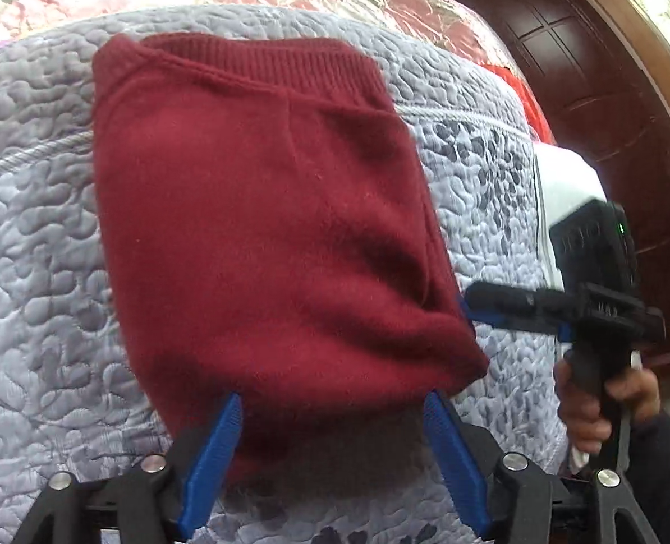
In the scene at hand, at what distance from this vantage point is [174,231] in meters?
0.164

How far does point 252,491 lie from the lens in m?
0.188

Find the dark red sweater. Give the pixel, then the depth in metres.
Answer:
(266, 238), 0.181 metres

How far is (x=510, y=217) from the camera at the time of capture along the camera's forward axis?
39.4 centimetres

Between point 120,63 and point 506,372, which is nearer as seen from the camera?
point 120,63

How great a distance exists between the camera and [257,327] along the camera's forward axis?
0.549 ft

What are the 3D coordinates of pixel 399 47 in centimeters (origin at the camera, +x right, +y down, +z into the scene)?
(7.1, -25.3, 32.4)

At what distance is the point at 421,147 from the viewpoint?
315 millimetres

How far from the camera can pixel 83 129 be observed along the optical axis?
6.97 inches

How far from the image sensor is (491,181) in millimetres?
366

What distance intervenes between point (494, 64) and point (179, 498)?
1.153 m

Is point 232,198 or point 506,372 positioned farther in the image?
point 506,372

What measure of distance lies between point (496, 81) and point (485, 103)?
0.332ft

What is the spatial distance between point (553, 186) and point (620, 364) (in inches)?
16.65

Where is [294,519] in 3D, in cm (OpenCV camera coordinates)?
(-2.8, 17.1, 19.4)

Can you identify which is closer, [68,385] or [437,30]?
[68,385]

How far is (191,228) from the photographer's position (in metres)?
0.167

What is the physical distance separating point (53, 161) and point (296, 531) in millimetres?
309
